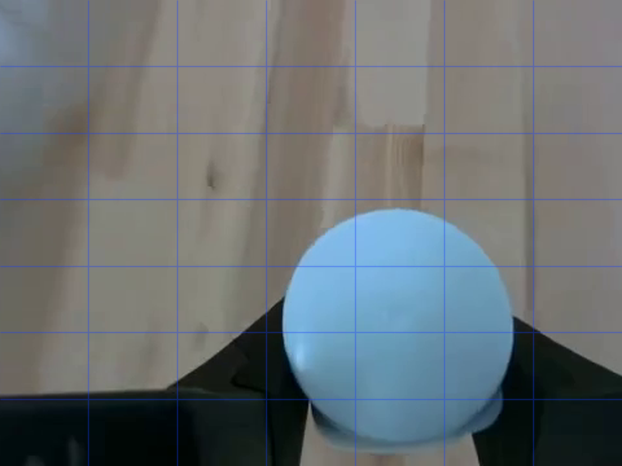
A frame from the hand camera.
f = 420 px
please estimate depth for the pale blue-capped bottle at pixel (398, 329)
6.9 cm

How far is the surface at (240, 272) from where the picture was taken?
19.2 cm

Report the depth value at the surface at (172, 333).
19.3 cm

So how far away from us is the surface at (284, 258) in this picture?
18.9 cm

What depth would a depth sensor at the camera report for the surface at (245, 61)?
22.2 cm

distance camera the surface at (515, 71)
18.4 cm

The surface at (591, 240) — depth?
15.9 cm

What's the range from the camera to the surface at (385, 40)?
20.4 cm

